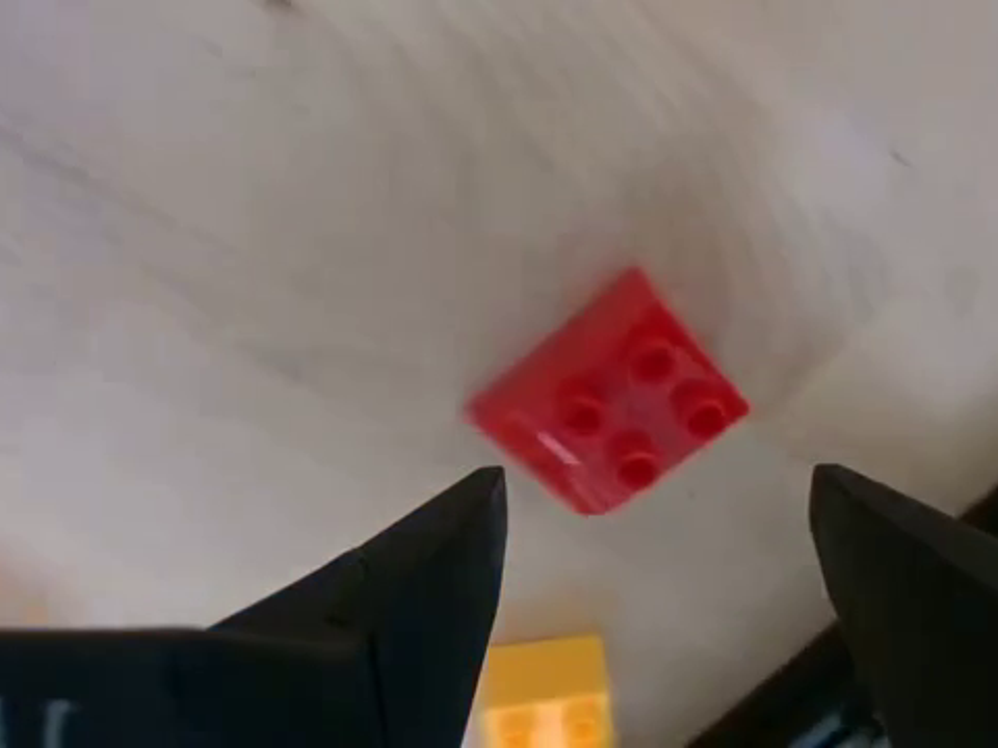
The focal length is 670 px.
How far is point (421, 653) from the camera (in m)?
0.069
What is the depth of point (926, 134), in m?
0.131
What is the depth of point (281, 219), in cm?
12.2
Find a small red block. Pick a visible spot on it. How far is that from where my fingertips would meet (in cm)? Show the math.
Where the fingertips would meet: at (653, 493), depth: about 10.9 cm
Small red block: at (610, 416), depth: about 13.5 cm
Ahead = object depth - fingertip depth = 13.5 - 10.9 = 2.6 cm
Right of the fingertips: about -0.6 cm
Down from the fingertips: about -1.1 cm
Total distance = sqrt(ahead^2 + right^2 + down^2) = sqrt(2.6^2 + (-0.6)^2 + (-1.1)^2) = 2.9 cm
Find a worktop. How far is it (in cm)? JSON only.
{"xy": [173, 271], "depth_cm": 12.4}
